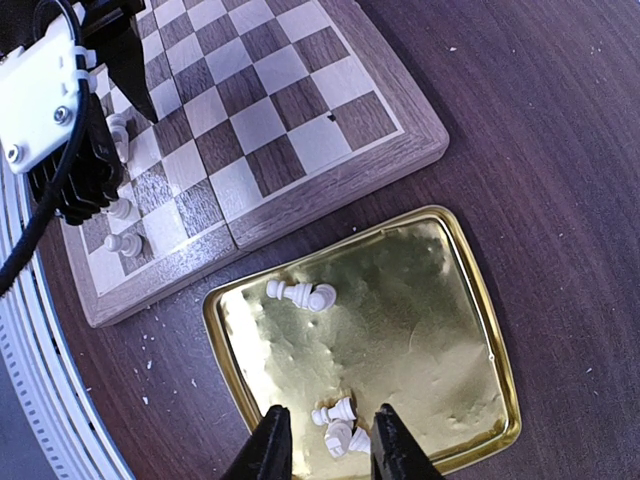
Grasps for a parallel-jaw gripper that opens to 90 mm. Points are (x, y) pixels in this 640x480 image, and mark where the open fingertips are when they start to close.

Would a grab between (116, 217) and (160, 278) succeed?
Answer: No

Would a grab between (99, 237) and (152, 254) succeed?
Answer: Yes

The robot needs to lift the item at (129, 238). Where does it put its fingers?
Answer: [[95, 246], [159, 242]]

